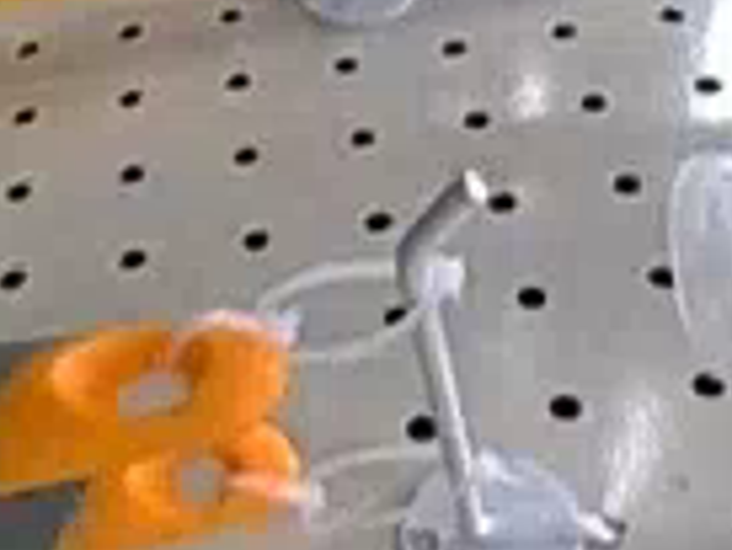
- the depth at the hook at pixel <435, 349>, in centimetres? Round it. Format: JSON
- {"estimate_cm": 16}
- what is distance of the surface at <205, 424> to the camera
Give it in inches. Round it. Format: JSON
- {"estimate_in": 6}
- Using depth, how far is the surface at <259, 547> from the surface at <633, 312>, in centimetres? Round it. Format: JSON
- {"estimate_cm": 9}
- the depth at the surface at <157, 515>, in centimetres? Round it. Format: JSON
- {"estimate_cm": 19}
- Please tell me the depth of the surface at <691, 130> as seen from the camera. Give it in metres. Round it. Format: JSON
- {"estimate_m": 0.28}
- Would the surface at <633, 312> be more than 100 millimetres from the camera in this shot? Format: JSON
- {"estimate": true}
